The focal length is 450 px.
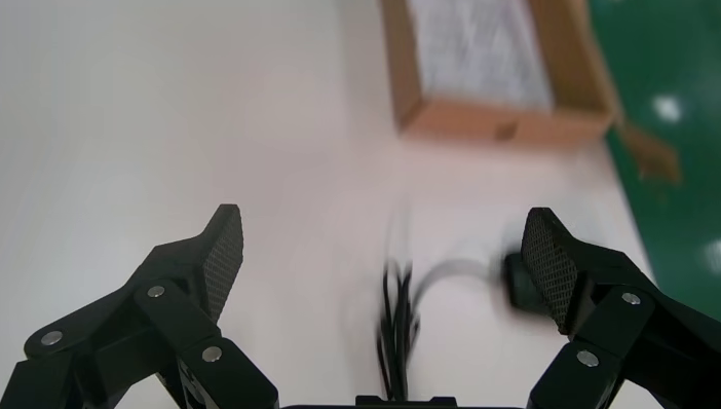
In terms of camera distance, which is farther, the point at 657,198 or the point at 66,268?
the point at 657,198

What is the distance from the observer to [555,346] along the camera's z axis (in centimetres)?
32.8

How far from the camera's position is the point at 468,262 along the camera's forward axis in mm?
335

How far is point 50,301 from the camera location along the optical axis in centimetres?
25.7

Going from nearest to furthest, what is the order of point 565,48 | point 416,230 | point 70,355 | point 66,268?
point 70,355 → point 66,268 → point 416,230 → point 565,48

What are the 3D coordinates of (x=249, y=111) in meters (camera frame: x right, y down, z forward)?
(-0.084, -0.070, 0.333)

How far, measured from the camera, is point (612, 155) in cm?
41.5

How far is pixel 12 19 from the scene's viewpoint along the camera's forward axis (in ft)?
1.021

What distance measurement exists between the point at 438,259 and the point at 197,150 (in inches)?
7.41

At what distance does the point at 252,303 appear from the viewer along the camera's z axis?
0.935 ft

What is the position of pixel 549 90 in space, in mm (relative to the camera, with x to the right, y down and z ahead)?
(175, -105, 412)

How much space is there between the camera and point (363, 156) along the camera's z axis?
344mm

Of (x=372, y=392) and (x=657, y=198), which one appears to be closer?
(x=372, y=392)

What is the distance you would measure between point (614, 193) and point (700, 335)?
346 millimetres

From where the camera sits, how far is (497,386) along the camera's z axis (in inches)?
12.07

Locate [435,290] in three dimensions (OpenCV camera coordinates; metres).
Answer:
(0.053, 0.061, 0.320)

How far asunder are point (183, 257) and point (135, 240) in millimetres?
193

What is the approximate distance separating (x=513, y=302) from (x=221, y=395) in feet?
0.944

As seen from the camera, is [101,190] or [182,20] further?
[182,20]

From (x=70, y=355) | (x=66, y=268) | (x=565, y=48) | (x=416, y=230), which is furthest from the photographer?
(x=565, y=48)

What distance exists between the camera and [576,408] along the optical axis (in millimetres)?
72

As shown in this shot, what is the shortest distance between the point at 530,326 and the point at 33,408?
31.7 centimetres

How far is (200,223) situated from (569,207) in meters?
0.294
